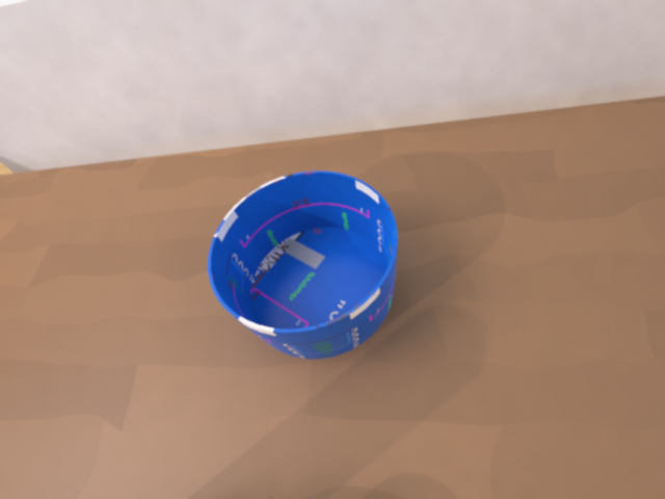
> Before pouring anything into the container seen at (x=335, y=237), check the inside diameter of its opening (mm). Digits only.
135
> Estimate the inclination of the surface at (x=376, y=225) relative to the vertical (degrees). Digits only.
4
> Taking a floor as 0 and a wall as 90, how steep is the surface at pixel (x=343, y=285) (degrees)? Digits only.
0
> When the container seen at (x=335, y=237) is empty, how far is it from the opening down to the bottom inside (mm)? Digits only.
68
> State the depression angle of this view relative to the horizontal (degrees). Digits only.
55
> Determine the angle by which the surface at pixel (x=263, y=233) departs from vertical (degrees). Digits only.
4
